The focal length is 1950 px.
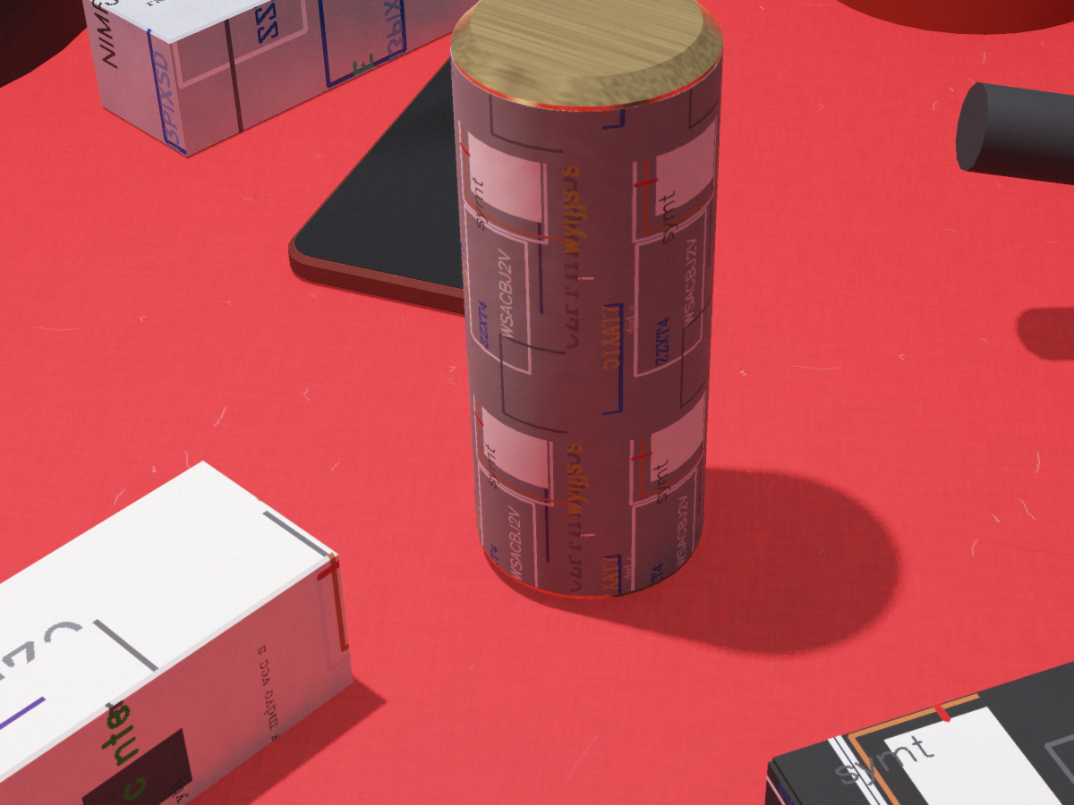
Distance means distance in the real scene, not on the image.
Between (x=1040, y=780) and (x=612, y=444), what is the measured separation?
10.9 cm

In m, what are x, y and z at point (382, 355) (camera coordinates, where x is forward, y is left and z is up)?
(0.517, 0.041, 0.012)

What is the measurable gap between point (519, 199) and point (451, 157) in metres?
0.21

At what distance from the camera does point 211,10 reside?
0.59 m

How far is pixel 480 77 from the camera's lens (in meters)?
0.37

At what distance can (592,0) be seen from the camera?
384 millimetres

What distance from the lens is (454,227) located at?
549 mm

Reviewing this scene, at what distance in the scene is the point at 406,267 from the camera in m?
0.53

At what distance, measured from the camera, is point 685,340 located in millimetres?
403

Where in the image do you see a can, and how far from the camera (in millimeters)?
(588, 282), 384 millimeters

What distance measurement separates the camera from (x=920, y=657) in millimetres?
427

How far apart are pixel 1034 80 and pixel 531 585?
0.927 feet

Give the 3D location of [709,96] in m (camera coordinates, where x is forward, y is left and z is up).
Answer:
(0.373, -0.033, 0.059)

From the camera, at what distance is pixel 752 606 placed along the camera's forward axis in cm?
44.0

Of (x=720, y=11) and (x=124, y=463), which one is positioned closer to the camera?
(x=124, y=463)

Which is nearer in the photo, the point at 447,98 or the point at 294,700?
the point at 294,700

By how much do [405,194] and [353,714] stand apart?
0.634ft

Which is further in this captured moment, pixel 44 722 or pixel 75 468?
pixel 75 468
